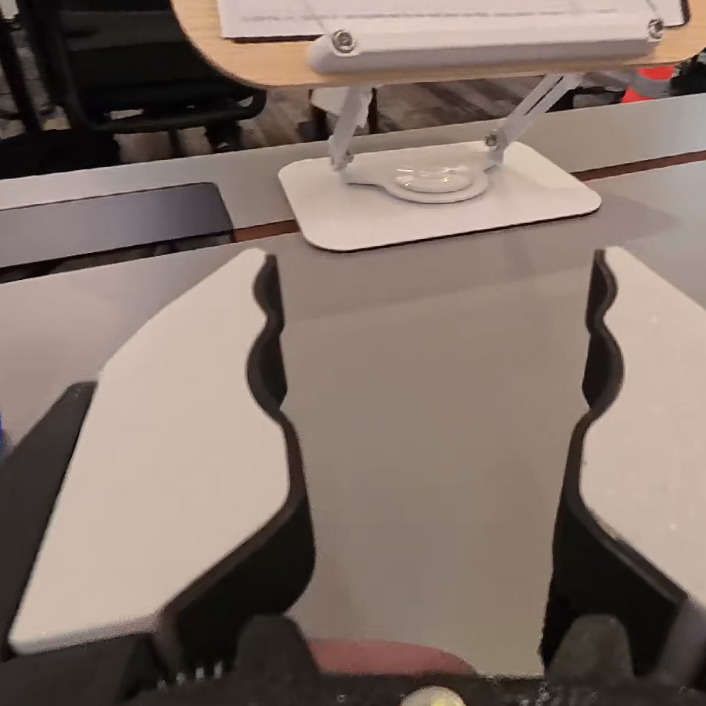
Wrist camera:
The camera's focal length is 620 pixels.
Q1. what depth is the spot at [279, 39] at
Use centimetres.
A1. 31.5

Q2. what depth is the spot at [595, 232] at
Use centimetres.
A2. 41.2

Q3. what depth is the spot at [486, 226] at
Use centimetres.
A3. 41.6

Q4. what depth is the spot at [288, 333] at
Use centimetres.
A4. 33.8

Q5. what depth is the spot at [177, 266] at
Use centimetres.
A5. 40.3

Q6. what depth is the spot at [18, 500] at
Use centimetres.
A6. 8.0

